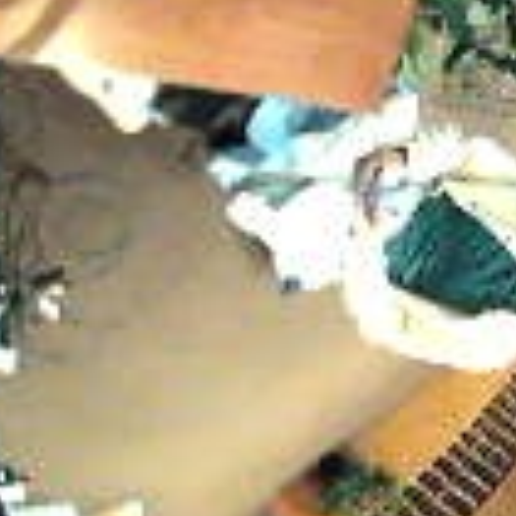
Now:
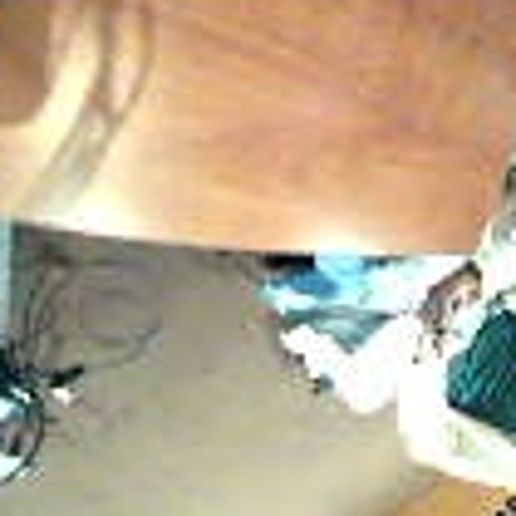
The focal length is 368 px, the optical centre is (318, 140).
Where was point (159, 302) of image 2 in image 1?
[131, 212]
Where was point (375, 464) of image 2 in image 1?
[353, 368]
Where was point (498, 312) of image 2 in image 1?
[435, 194]
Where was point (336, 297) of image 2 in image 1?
[266, 163]
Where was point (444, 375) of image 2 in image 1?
[384, 252]
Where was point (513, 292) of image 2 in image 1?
[450, 178]
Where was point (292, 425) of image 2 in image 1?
[270, 331]
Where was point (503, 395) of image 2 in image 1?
[442, 272]
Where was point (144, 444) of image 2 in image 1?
[133, 356]
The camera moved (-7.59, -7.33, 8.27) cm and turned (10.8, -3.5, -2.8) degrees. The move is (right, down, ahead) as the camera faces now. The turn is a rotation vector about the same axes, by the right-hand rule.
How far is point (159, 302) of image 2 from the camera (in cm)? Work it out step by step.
In image 1: (131, 212)
Lens distortion: too large to triangulate
Estimated depth ~ 98.7 cm
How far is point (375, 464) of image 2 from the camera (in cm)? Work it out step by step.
In image 1: (353, 368)
Lens distortion: too large to triangulate
Estimated depth ~ 217.5 cm
